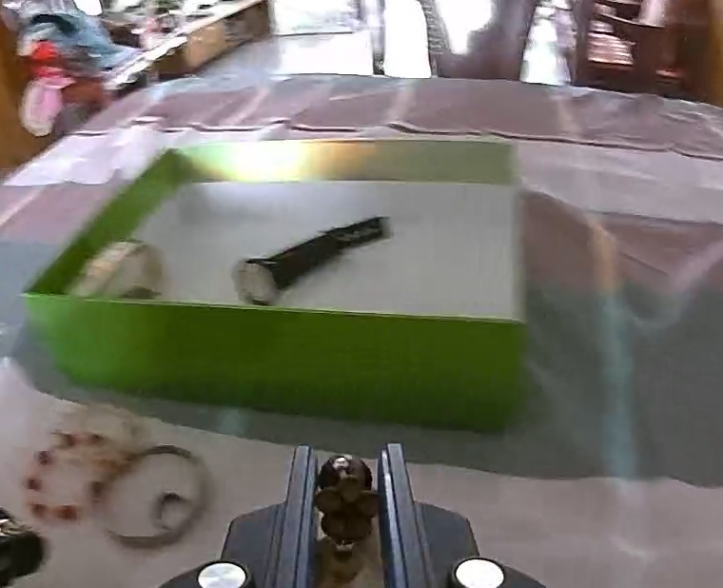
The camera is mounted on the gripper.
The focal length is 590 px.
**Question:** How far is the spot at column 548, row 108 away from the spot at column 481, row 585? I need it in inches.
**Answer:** I get 27.1 inches.

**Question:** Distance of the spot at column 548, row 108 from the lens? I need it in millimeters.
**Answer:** Roughly 671 millimeters from the viewpoint.

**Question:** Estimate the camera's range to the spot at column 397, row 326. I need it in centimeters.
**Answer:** 25.9 centimeters or so.

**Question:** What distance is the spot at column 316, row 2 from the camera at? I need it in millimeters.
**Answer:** Close to 4526 millimeters.

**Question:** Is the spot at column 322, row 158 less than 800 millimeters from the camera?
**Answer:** Yes

